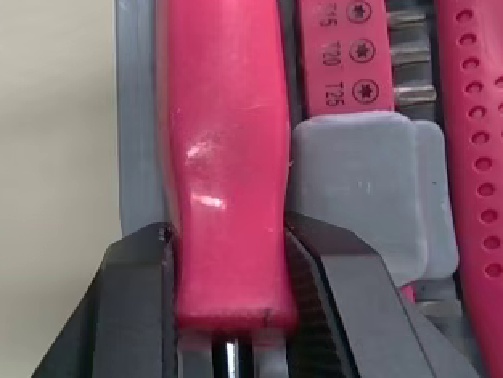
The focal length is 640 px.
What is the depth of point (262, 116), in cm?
9.4
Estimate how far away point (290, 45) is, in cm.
12.6
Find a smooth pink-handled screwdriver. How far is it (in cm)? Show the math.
Pixel: (222, 69)
Endpoints: (171, 218), (282, 210)
Span in the image = sqrt((282 - 171)**2 + (218 - 210)**2) = 111 px
Physical span ~ 1.6 cm
Distance from the camera = focal length * physical span / span in the image = 640 * 1.6 / 111 = 9.2 cm
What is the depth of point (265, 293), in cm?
8.4
